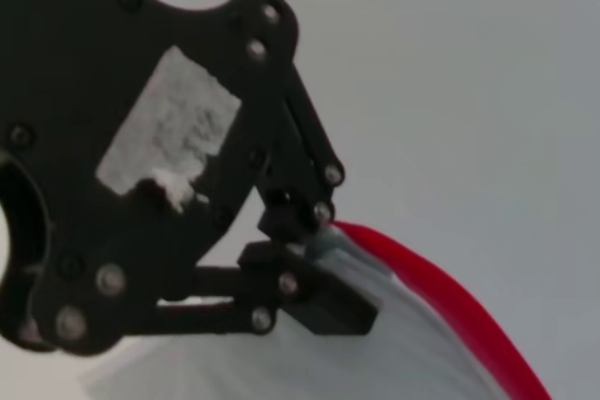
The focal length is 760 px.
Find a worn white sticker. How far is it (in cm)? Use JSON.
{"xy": [167, 136], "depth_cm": 11.6}
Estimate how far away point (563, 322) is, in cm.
37.1
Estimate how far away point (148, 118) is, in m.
0.114
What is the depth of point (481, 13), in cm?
39.5
